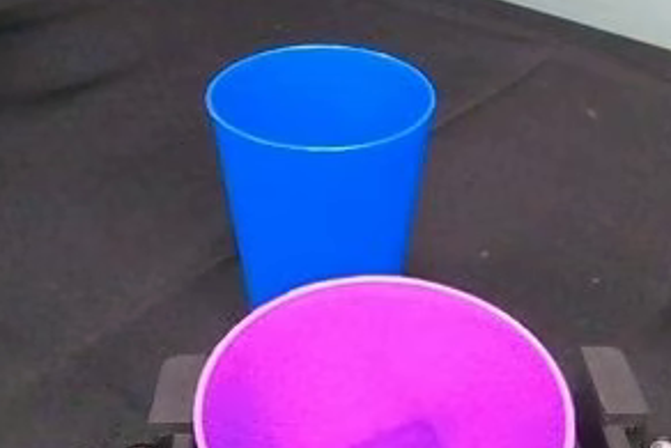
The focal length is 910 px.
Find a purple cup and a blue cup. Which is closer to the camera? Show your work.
Purple cup: pixel (384, 421), depth ≈ 18.9 cm
Blue cup: pixel (318, 122), depth ≈ 28.8 cm
Compare the depths: 18.9 < 28.8
Closer to the camera: purple cup
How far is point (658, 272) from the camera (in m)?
0.31
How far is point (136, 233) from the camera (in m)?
0.33
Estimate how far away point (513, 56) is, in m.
0.47
